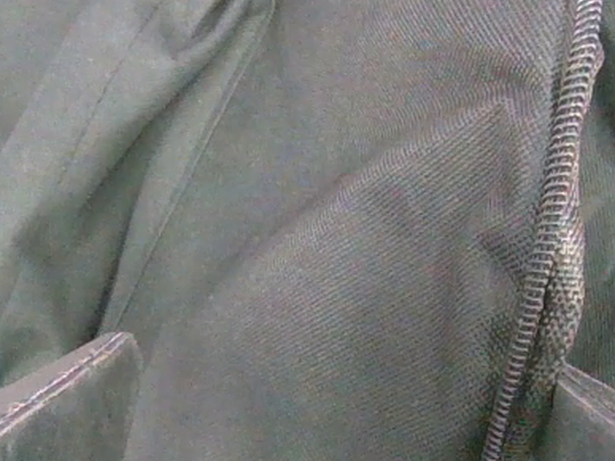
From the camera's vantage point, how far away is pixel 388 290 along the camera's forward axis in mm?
174

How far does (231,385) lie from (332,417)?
36 mm

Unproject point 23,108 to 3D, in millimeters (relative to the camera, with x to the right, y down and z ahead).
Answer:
(-107, -45, 264)

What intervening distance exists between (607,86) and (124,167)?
0.533 ft

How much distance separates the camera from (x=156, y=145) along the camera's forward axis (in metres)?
0.251

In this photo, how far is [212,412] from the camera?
0.204m

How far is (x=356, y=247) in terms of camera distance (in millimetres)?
180

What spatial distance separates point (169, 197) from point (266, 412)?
9.2cm

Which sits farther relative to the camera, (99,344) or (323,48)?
(323,48)

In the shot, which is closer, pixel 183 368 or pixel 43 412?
pixel 43 412

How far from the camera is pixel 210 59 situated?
0.817 feet

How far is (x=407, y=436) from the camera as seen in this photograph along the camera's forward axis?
169mm

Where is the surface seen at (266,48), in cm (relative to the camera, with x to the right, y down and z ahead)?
(-1.4, -6.3, 24.5)

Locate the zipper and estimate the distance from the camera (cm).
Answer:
[564, 210], 14.4 cm

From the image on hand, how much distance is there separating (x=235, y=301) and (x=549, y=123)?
10.1 centimetres

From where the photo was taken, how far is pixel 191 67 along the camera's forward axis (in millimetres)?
246

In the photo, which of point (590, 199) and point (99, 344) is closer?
point (99, 344)

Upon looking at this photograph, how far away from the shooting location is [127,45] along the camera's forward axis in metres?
0.247
